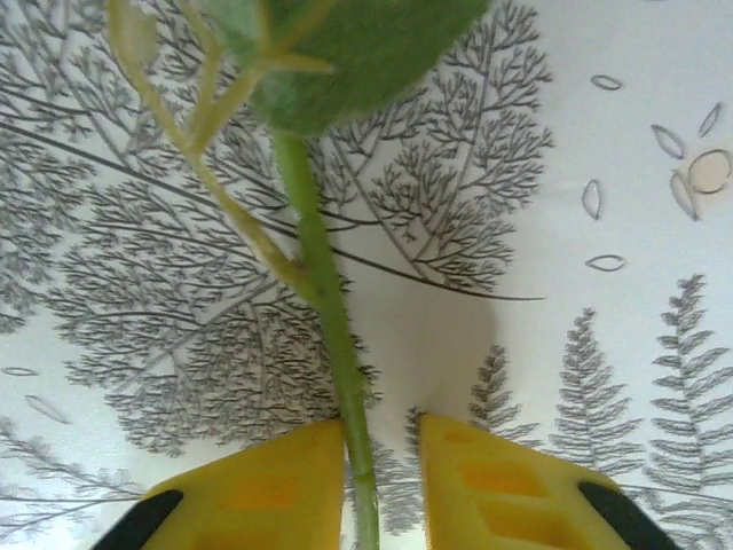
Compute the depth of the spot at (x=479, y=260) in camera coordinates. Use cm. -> Close to 7.9 cm.
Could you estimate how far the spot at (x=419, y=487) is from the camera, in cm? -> 9.9 cm or so.
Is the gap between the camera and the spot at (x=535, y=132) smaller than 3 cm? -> no
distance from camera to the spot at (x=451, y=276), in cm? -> 8.0 cm or so.
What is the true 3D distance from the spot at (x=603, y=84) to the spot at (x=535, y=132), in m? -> About 0.012 m, straight-line.
